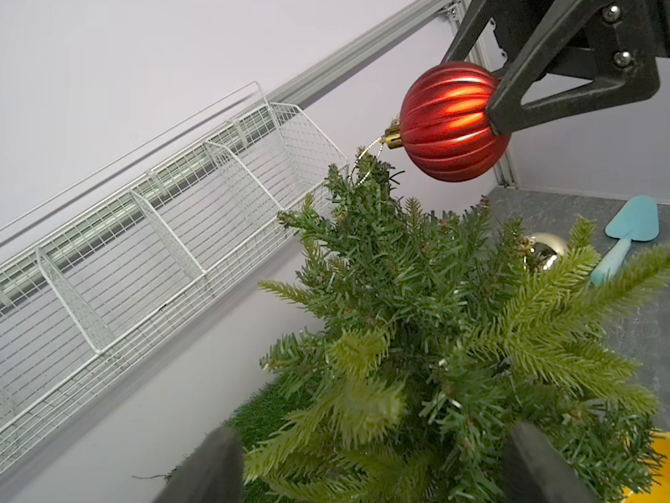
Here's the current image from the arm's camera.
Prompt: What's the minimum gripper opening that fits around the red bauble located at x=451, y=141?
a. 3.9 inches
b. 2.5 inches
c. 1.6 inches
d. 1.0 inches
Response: c

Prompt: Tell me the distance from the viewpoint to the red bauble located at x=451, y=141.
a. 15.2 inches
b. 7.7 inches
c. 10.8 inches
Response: b

